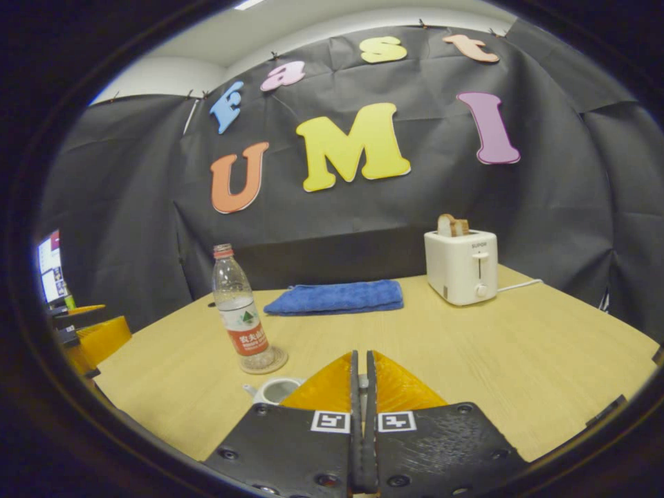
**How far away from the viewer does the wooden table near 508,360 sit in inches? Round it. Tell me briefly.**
Close to 8 inches.

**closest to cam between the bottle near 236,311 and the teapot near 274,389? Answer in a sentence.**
I'd say the teapot.

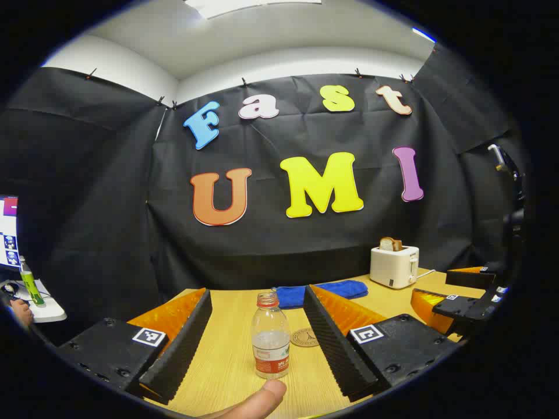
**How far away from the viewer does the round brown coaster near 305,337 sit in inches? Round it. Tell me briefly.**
Close to 13 inches.

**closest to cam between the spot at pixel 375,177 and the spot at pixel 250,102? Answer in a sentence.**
I'd say the spot at pixel 375,177.

